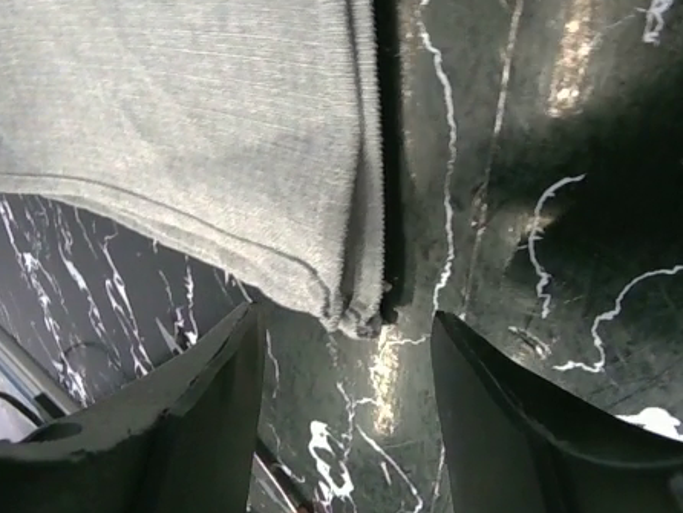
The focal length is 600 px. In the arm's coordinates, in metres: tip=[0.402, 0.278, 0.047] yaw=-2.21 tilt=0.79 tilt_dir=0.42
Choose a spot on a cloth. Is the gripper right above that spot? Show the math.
Cloth: at (156, 31)
Spot straight below the gripper: (424, 265)
Offset right in the picture ≈ -0.110 m
Offset up in the picture ≈ 0.054 m
Picture right, in the arm's axes = (cos(yaw), sin(yaw)) = (cos(-2.21), sin(-2.21)) = (-0.597, -0.803)
Picture up, in the arm's axes = (-sin(yaw), cos(yaw)) = (0.803, -0.597)
Move = offset right * picture right + offset up * picture up = -0.110 * (-0.597, -0.803) + 0.054 * (0.803, -0.597) = (0.109, 0.056) m
Goal = tip + move = (0.402, 0.278) + (0.109, 0.056) = (0.511, 0.334) m
Length of the move = sqrt(0.109^2 + 0.056^2) = 0.123 m
Lined up (within 0.02 m)? 0.123 >= 0.02, so no
